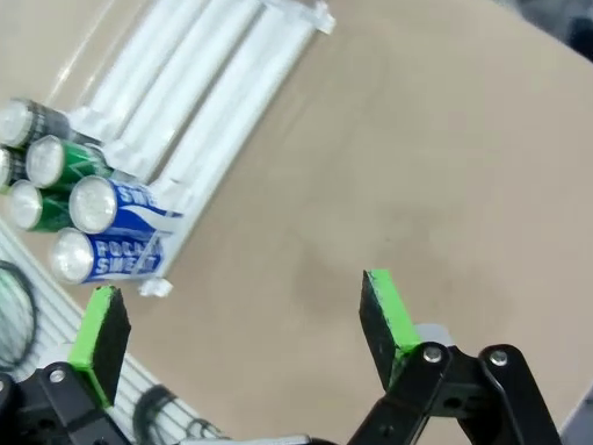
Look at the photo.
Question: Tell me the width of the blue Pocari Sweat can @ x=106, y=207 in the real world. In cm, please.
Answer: 4.9

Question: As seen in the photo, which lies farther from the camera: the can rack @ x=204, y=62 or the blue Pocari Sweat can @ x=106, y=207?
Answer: can rack

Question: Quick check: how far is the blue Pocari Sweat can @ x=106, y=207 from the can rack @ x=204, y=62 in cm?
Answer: 23.0

